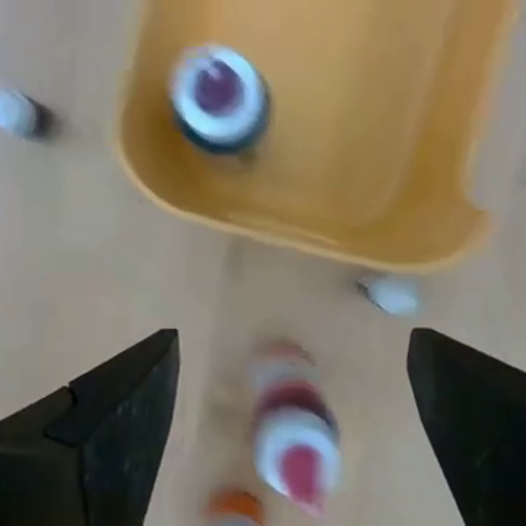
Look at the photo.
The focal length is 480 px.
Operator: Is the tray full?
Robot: No, mostly empty.
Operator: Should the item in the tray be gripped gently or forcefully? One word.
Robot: Gently
Operator: From where the fingers are now, what move reaches the purple-capped bottle located at column 218, row 95? Give all three directions.
Robot: 1.6 centimetres to the left, then 5.6 centimetres up, then 6.2 centimetres forward
Operator: Does the ray from the fingers go within 2.8 centimetres of the red-capped bottle located at column 291, row 447? True or false?
Robot: false
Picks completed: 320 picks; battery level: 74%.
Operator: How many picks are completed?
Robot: 320 picks.
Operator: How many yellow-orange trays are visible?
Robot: One.
Operator: Please estimate how far the red-capped bottle located at column 291, row 447 lies ahead of the gripper tips along its pointing axis.
Robot: around 3.7 centimetres
